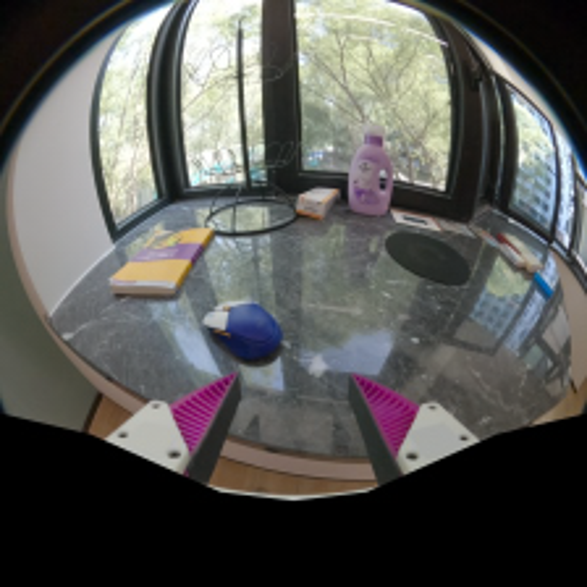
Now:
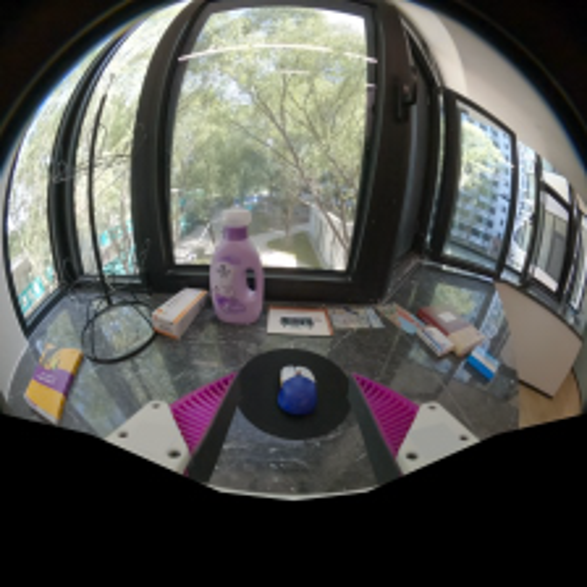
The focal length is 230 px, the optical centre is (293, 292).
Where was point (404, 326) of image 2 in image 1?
[490, 241]
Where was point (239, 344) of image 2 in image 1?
[377, 226]
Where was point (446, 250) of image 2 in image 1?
[511, 207]
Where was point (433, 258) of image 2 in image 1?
[501, 208]
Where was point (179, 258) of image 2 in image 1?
[307, 165]
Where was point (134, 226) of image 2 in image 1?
[267, 134]
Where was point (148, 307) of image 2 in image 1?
[278, 203]
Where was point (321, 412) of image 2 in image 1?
[452, 271]
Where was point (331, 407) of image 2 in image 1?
[458, 270]
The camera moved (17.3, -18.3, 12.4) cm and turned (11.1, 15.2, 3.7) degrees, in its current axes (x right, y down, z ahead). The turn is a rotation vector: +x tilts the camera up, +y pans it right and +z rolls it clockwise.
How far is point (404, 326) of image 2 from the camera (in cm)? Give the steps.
Same point in image 1: (490, 241)
Lens distortion: too large to triangulate
Depth ≈ 60.4 cm
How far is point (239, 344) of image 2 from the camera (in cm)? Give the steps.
Same point in image 1: (377, 226)
Lens distortion: too large to triangulate
Depth ≈ 49.3 cm
